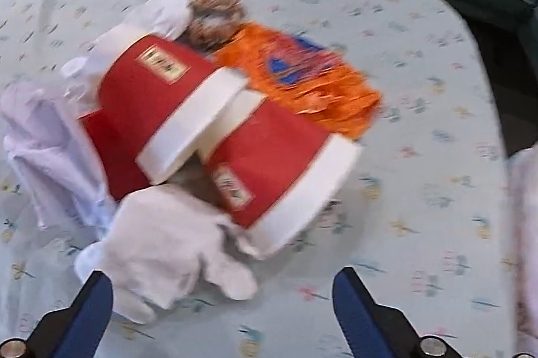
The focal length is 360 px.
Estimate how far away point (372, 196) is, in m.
0.239
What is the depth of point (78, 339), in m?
0.088
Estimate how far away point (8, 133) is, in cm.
20.0
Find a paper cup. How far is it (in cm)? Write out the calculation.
Pixel: (274, 165)
Opposite edges: (217, 119), (319, 211)
Size in the image = sqrt((319 - 217)^2 + (211 - 119)^2) = 137 px
Physical size ≈ 7.9 cm
Distance = focal length * physical size / size in the image = 360 * 7.9 / 137 = 20.8 cm
